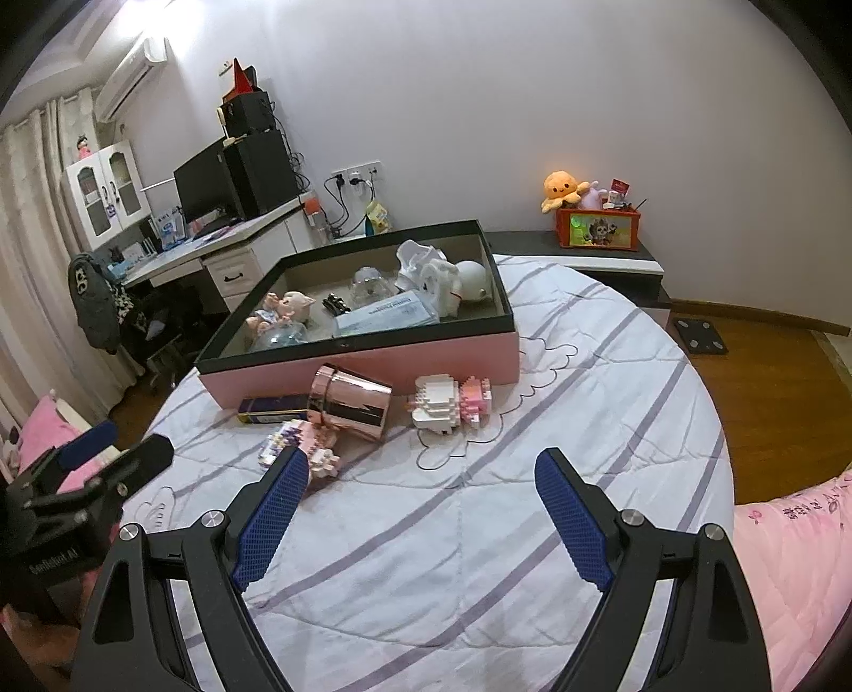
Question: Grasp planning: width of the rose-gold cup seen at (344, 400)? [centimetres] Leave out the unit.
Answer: 5.2

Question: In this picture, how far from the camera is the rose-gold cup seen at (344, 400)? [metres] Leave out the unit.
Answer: 0.208

